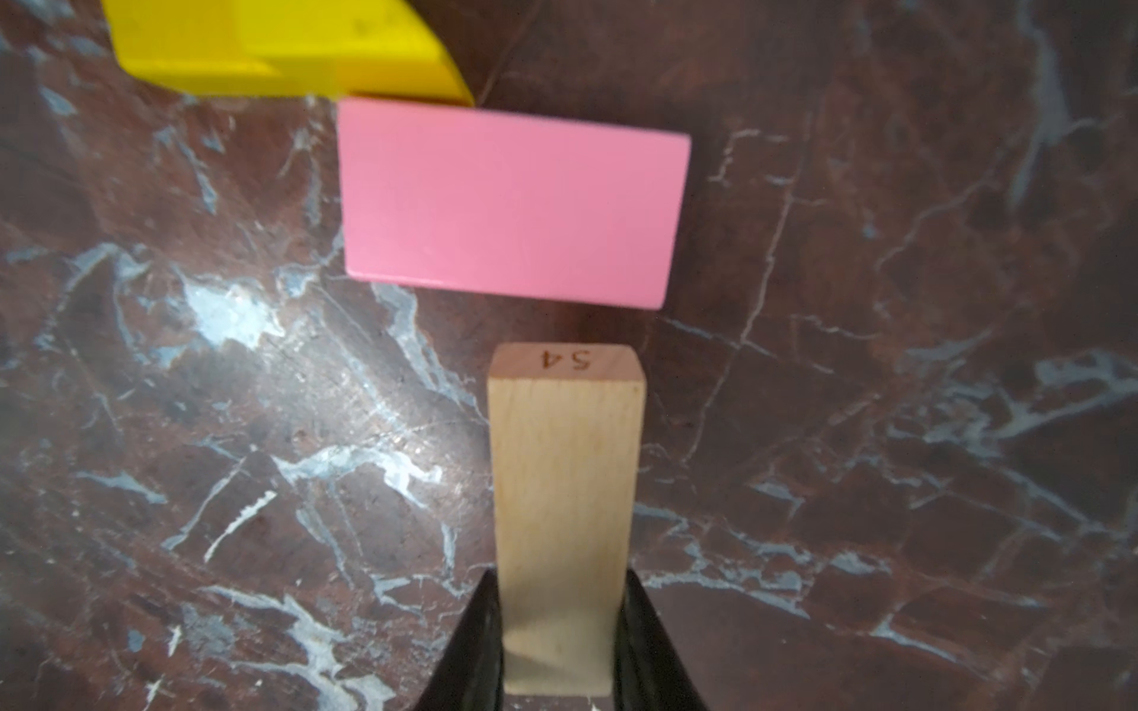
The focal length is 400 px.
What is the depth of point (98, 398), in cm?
9.7
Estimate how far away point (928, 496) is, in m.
0.109
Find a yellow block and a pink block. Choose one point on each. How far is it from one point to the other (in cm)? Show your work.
Yellow block: at (223, 48), depth ≈ 6.4 cm
Pink block: at (492, 203), depth ≈ 7.1 cm
Offset across the image ≈ 4.7 cm
Depth offset = 7.1 − 6.4 = 0.7 cm
Total distance = √(offset across the image² + depth offset²) = √(4.7² + 0.7²) = 4.8 cm
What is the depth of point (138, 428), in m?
0.100
